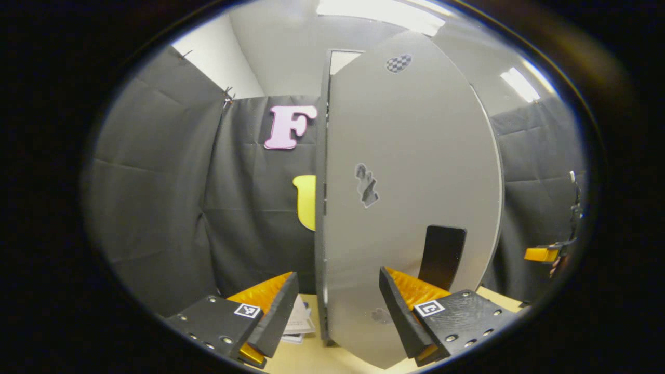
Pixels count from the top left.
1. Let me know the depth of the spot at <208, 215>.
Around 698 mm.
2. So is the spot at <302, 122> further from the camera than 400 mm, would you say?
Yes.
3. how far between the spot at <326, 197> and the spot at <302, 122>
Around 800 mm.
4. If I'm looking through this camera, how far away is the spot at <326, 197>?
Around 312 mm.
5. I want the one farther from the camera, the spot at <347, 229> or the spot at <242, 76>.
The spot at <242, 76>.
